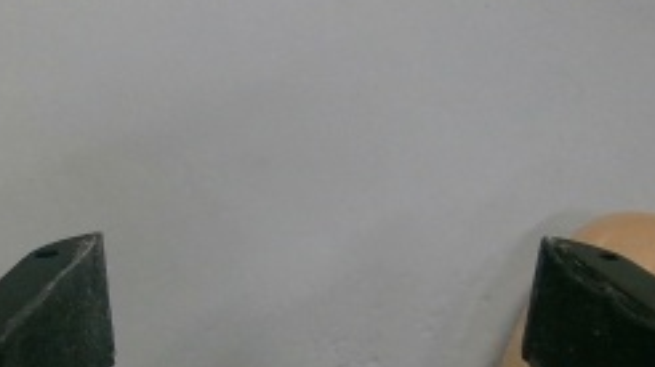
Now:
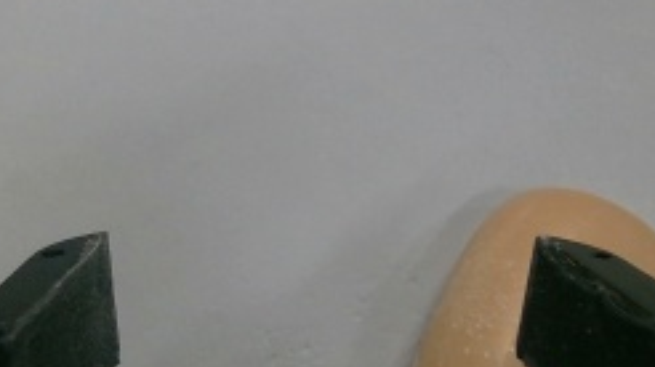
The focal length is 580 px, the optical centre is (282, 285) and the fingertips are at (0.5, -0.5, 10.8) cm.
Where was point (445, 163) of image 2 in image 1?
[516, 181]
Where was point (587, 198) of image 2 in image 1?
out of view
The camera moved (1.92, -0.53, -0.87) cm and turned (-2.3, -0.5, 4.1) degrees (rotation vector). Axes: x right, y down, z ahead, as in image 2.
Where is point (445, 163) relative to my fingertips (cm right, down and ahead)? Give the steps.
Match in image 1: (516, 181)
Lens distortion: small
With the camera's turn undone = (516, 181) rotated by (2.3, 0.5, -4.1) degrees = (515, 139)
Disparity in x = 515 - 445 = 70 px
Pixels from centre = 515 - 282 = 233 px
Depth = (focal length * move right - pixels from centre * move ahead) / disparity = (580 * 1.92 - 233 * (-0.87)) / 70 = (1113.6 - (-202.71)) / 70 = 1316.31 / 70 = 18.8 cm
Right of the camera = (x - centre x) * depth / focal length = (445 - 282) * 18.8 / 580 = 5.3 cm
Down from the camera = (y - centre y) * depth / focal length = (163 - 285) * 18.8 / 580 = -4.0 cm
Offset = (right, down, depth) - fingertips = (5.3, -4.0, 18.8) - (0.5, -0.5, 10.8) = (4.8, -3.5, 8.0) cm
If I closed now, would that point be between the fingertips? no
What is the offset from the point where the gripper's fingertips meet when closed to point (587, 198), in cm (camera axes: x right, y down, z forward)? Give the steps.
Match in image 1: out of view, so can't triangulate
Depth by eye ~ 15.9 cm
Right of the camera = (x - centre x) * depth / focal length = (587 - 282) * 15.9 / 580 = 8.4 cm
Down from the camera = (y - centre y) * depth / focal length = (198 - 285) * 15.9 / 580 = -2.4 cm
Offset = (right, down, depth) - fingertips = (8.4, -2.4, 15.9) - (0.5, -0.5, 10.8) = (7.9, -1.9, 5.1) cm
If I closed now, would that point be between the fingertips? no
